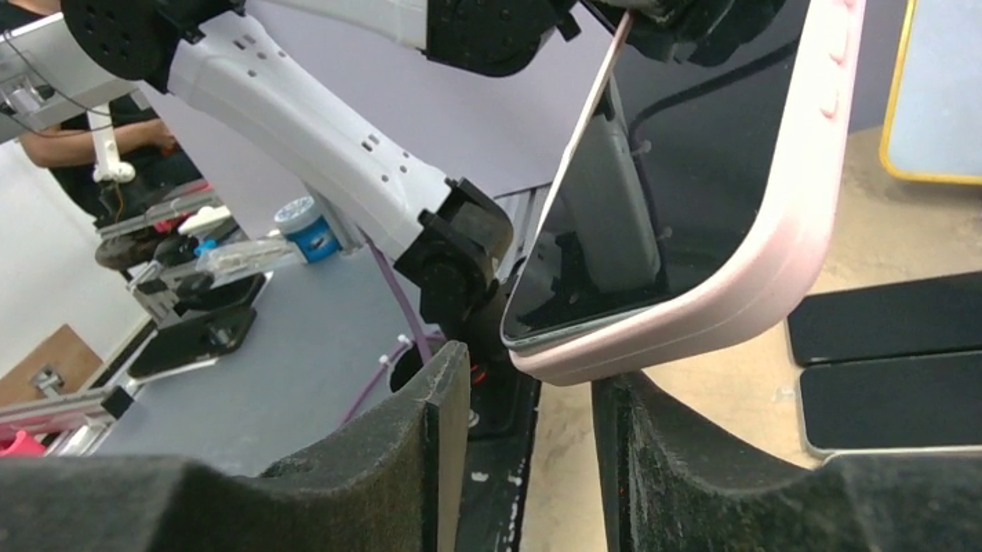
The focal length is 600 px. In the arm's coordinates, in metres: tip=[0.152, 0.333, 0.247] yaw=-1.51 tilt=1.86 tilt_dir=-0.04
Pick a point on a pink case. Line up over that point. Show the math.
Pink case: pixel (702, 322)
Spot straight below the gripper: below the image
Error right in the image ≈ 0.039 m
Error up in the image ≈ -0.048 m (measured in the arm's xy plane; from this camera angle, the point appears above the landing spot)
Image right, in the arm's axes = (cos(yaw), sin(yaw)) = (cos(-1.51), sin(-1.51)) = (0.061, -0.998)
Image up, in the arm's axes = (-sin(yaw), cos(yaw)) = (0.998, 0.061)
Move = error right × image right + error up × image up = 0.039 × (0.061, -0.998) + (-0.048) × (0.998, 0.061) = (-0.046, -0.042) m
Target = tip + move = (0.152, 0.333) + (-0.046, -0.042) = (0.106, 0.291) m
Distance to move = √((-0.046)² + (-0.042)²) = 0.062 m
Already lined up (within 0.02 m)? 0.062 ≥ 0.02, so no
